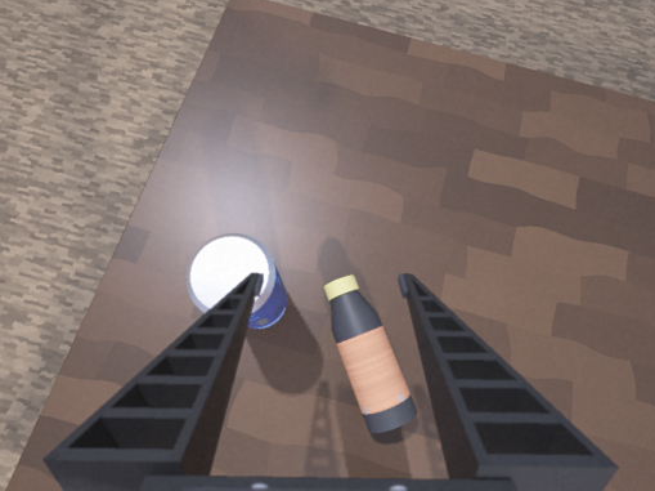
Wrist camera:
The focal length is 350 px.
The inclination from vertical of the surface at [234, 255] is 90 deg.
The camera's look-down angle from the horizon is 74 deg.
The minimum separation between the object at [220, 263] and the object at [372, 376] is 34 mm.
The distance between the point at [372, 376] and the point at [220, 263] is 156 mm.
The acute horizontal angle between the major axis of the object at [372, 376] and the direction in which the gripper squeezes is 69 deg.
